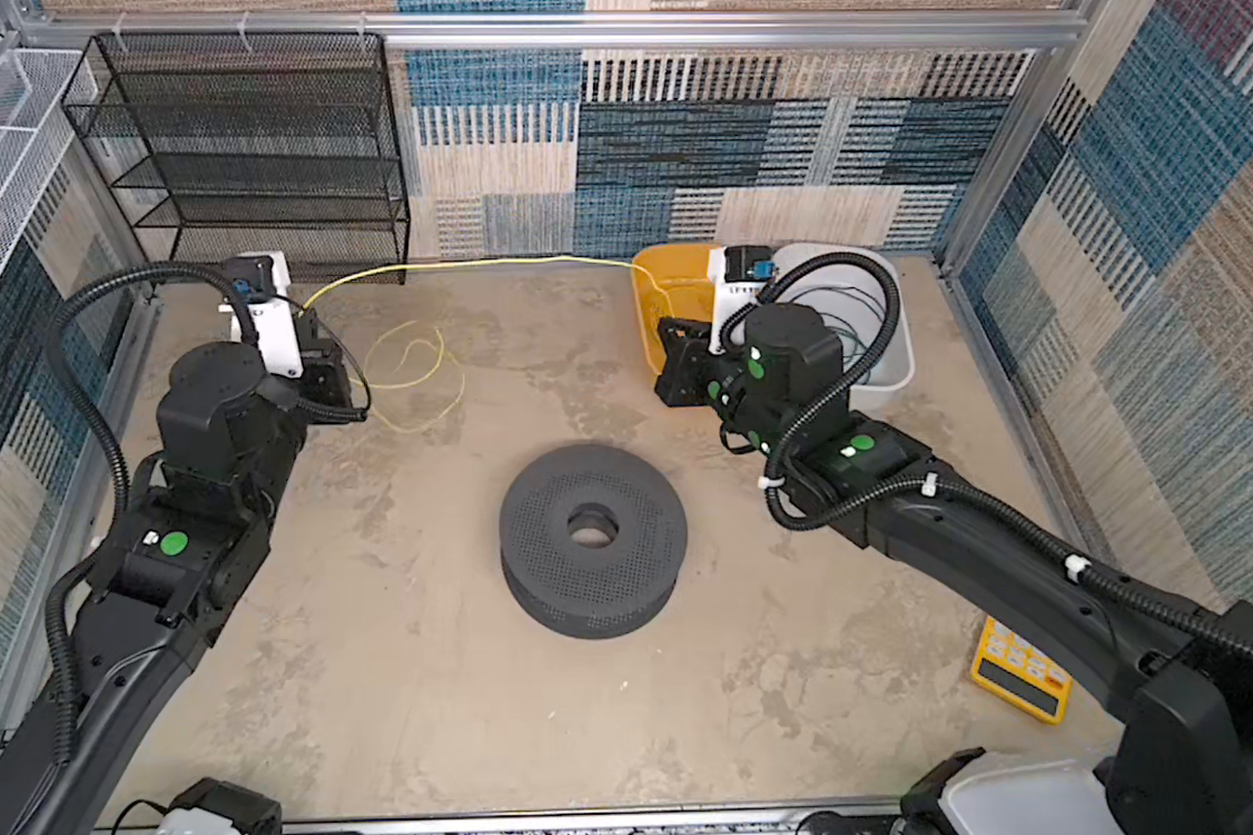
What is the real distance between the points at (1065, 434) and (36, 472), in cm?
124.3
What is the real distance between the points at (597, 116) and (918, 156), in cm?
45.3
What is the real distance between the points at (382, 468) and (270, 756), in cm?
32.9
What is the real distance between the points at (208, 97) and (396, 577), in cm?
63.0
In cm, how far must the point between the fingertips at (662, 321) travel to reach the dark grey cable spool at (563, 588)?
28.6
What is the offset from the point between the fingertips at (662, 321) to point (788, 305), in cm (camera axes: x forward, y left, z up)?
-18.3, -6.3, 0.6
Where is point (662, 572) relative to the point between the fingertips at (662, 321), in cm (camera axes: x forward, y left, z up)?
6.2, -1.1, -26.1
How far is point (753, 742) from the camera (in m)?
0.820
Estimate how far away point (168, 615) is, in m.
0.473
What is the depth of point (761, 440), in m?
0.657
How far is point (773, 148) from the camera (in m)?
1.153
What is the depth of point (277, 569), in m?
0.936
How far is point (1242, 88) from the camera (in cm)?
77.5
